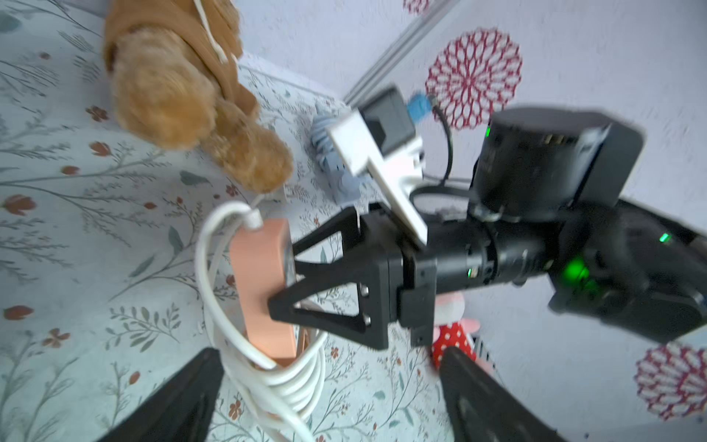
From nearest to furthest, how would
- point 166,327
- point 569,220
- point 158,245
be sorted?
1. point 569,220
2. point 166,327
3. point 158,245

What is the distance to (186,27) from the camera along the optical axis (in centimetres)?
24.7

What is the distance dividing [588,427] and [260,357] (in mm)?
829

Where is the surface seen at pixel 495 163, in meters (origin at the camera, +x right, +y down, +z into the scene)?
(0.107, -0.035, 0.165)

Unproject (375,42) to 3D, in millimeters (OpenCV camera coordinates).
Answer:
(99, -417, 623)

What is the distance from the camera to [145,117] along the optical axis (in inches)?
6.56

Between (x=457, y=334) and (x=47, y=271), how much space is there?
554 mm

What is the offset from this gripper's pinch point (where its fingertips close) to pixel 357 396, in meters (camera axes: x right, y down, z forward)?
(0.028, 0.161, 0.219)

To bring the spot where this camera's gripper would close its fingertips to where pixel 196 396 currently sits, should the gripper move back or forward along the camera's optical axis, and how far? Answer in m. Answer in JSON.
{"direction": "back", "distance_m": 0.018}

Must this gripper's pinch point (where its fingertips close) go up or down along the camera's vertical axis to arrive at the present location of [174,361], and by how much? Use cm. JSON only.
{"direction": "down", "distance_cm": 5.8}

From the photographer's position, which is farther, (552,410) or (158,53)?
(552,410)

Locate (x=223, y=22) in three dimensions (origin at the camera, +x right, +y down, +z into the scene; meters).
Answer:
(-0.138, -0.228, 0.305)

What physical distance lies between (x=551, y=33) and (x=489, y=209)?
0.60 meters

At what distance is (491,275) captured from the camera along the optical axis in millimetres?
162

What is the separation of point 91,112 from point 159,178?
7.9cm

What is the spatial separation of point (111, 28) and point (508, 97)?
2.312ft

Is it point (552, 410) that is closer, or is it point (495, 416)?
point (495, 416)

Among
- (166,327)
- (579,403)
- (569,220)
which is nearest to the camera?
(569,220)

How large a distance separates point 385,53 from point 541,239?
67.1 cm

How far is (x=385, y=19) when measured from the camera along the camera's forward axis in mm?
575

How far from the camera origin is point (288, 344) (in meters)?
0.17

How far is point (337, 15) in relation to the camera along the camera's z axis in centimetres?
51.1

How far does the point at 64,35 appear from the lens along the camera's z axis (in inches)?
9.82

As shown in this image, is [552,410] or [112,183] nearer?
[112,183]

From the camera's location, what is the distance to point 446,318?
46.4cm

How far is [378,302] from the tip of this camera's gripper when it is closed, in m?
0.05

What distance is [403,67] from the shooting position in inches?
27.32
